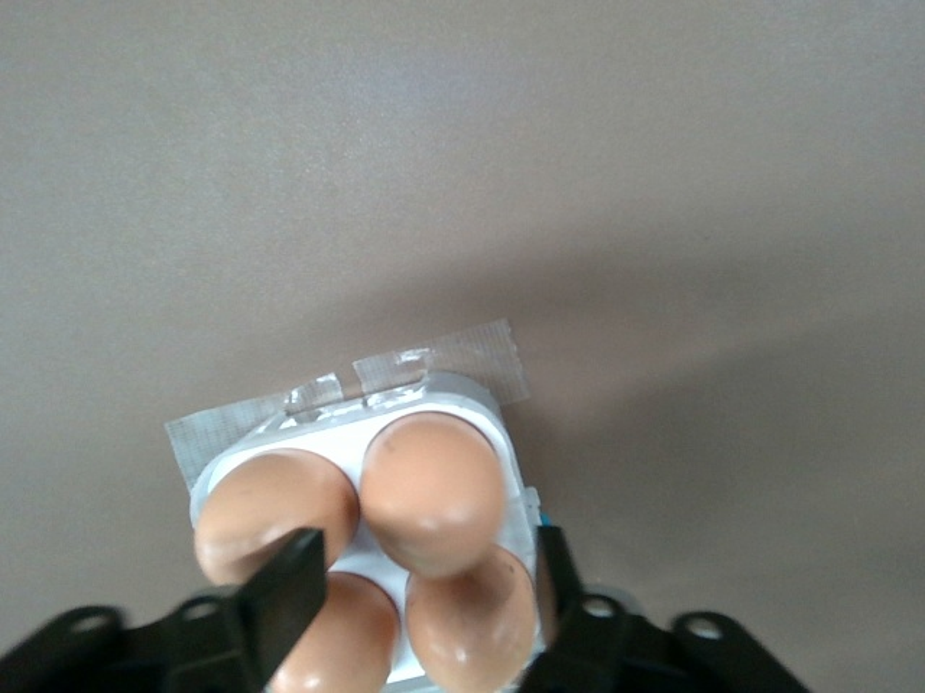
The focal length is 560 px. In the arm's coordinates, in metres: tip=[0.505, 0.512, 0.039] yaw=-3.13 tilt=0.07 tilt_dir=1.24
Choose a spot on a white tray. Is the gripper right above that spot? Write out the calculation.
White tray: at (492, 410)
Spot straight below the gripper: (429, 552)
Gap right in the image: about 0.019 m
Gap up in the image: about 0.035 m
Image right, in the arm's axes = (cos(yaw), sin(yaw)) = (cos(-3.13), sin(-3.13)) = (-1.000, -0.012)
Image up, in the arm's axes = (-sin(yaw), cos(yaw)) = (0.012, -1.000)
Move = gap right * image right + gap up * image up = 0.019 * (-1.000, -0.012) + 0.035 * (0.012, -1.000) = (-0.019, -0.035) m
New position = tip + move = (0.505, 0.512) + (-0.019, -0.035) = (0.486, 0.477) m
Distance to move = sqrt((-0.019)^2 + (-0.035)^2) = 0.040 m
Lined up (within 0.02 m)? 0.040 >= 0.02, so no
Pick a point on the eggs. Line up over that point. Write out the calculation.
Eggs: at (434, 488)
Spot straight below the gripper: (429, 552)
Gap right in the image: about 0.002 m
Gap up in the image: about 0.022 m
Image right, in the arm's axes = (cos(yaw), sin(yaw)) = (cos(-3.13), sin(-3.13)) = (-1.000, -0.012)
Image up, in the arm's axes = (-sin(yaw), cos(yaw)) = (0.012, -1.000)
Move = gap right * image right + gap up * image up = 0.002 * (-1.000, -0.012) + 0.022 * (0.012, -1.000) = (-0.002, -0.022) m
New position = tip + move = (0.505, 0.512) + (-0.002, -0.022) = (0.503, 0.490) m
Distance to move = sqrt((-0.002)^2 + (-0.022)^2) = 0.022 m
Lined up already (within 0.02 m)? 0.022 >= 0.02, so no
